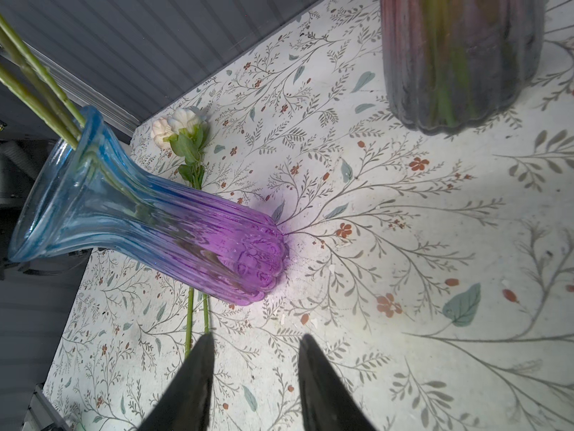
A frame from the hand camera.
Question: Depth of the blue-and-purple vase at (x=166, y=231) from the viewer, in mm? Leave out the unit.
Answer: 171

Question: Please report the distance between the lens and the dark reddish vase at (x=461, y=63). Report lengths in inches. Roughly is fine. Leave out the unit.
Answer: 7

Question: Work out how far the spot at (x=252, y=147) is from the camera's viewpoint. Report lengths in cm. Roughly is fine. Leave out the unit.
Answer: 39

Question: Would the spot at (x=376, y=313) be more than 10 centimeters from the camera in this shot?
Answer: Yes

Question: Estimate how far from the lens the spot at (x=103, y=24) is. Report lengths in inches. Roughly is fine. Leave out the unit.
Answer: 19

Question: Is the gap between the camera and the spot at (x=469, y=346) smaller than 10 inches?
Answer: Yes

